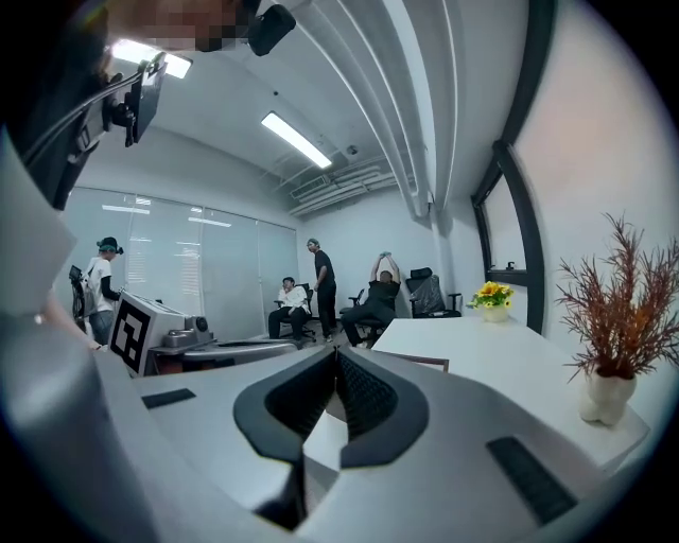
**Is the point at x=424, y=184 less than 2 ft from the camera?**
no

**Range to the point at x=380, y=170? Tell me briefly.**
9 ft from the camera.

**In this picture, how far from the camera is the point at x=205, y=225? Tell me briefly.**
About 7 ft from the camera.

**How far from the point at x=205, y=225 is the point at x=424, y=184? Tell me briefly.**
roughly 11 ft

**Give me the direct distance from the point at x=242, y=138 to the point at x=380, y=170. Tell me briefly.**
Estimated: 8 ft.

